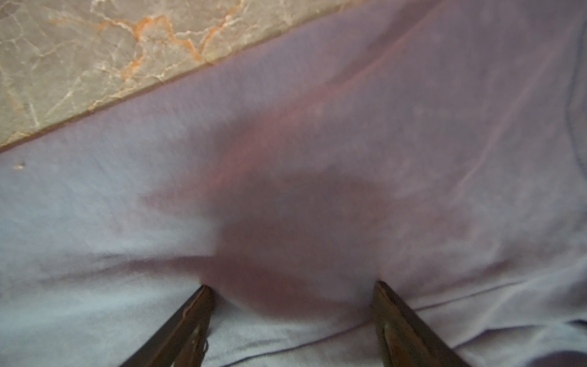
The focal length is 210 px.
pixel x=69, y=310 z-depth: 9.8 centimetres
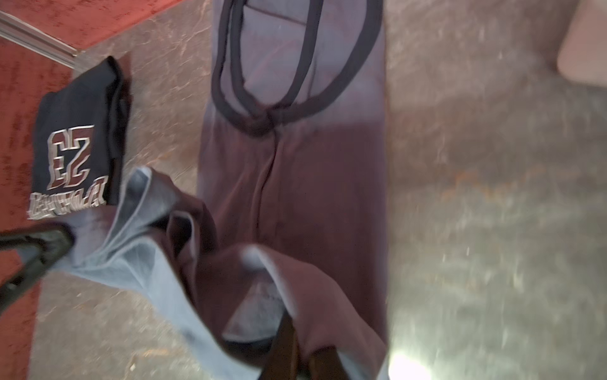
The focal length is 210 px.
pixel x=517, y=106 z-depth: 17.1 centimetres
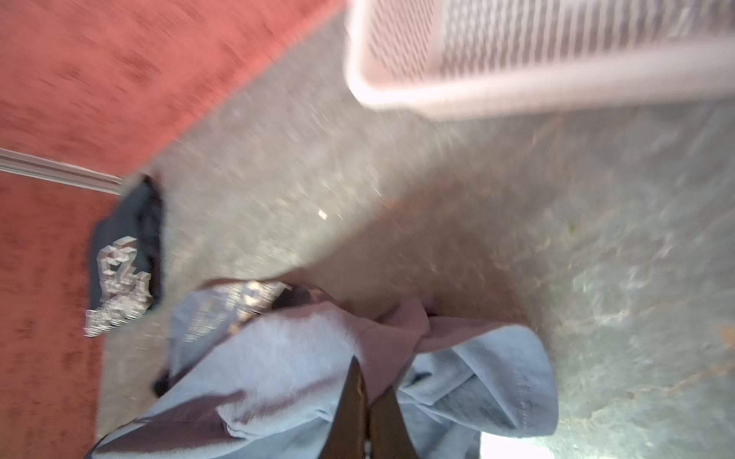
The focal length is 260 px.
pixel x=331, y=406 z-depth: 20.1 centimetres
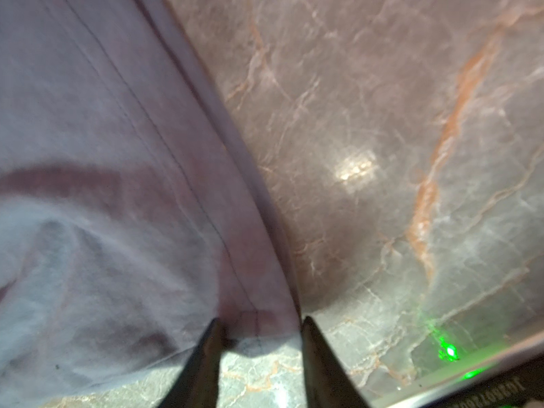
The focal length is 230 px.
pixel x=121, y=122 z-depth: 7.5 centimetres
